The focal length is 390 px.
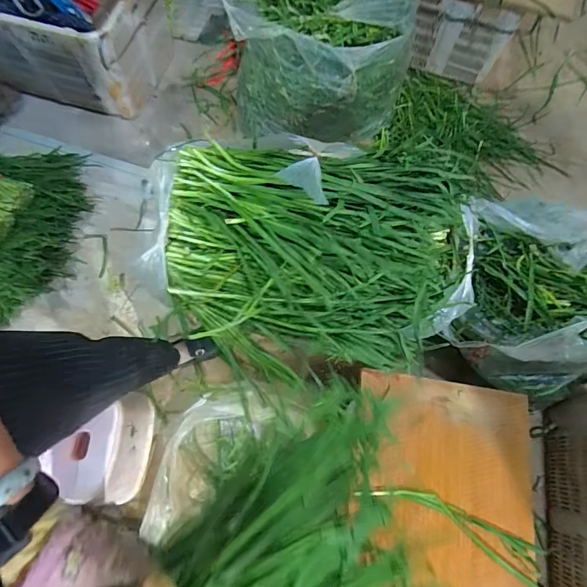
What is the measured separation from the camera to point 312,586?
1.135 ft

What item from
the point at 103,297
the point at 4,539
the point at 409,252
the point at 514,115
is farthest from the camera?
the point at 514,115

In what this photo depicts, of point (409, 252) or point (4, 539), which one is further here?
point (409, 252)

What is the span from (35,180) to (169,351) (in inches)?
30.00

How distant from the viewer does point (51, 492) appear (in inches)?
12.41

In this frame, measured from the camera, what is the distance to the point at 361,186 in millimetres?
680

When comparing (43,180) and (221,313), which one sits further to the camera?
(43,180)

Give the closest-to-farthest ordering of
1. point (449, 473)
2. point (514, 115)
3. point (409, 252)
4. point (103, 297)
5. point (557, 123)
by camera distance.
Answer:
point (409, 252) → point (449, 473) → point (103, 297) → point (514, 115) → point (557, 123)

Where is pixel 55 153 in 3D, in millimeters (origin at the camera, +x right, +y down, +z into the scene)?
(-805, -472, 1328)

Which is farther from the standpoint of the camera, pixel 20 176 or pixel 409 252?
pixel 20 176

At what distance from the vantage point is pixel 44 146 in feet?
4.61

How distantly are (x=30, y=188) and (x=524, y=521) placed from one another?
153.8cm

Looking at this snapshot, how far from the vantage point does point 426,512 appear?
739 millimetres

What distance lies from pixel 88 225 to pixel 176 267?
0.73m

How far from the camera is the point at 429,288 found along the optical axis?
0.70m

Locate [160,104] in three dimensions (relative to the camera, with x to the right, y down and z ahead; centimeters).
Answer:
(-46.4, -66.1, 137.5)

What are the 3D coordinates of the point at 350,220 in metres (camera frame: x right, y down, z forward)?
(0.098, -0.126, 0.680)

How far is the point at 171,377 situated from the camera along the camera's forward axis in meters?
1.08

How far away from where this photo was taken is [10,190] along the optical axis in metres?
1.19

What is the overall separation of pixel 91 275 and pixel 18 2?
38.51 inches

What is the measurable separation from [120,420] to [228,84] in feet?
3.69

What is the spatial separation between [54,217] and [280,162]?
2.997ft

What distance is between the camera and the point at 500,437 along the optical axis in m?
0.81
